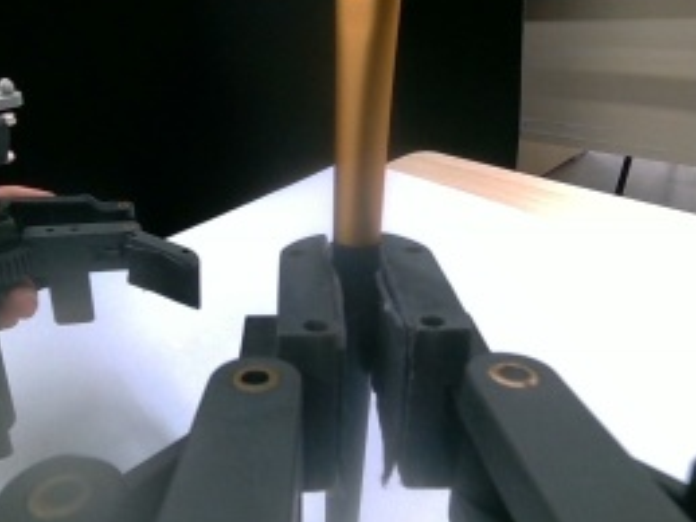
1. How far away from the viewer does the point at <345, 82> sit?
Roughly 8.5 centimeters
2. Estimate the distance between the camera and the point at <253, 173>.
Roughly 141.8 centimeters
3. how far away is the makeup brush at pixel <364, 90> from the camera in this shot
Roughly 8.4 centimeters
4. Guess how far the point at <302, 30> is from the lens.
Roughly 138.4 centimeters
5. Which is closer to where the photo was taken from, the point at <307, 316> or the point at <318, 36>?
The point at <307, 316>
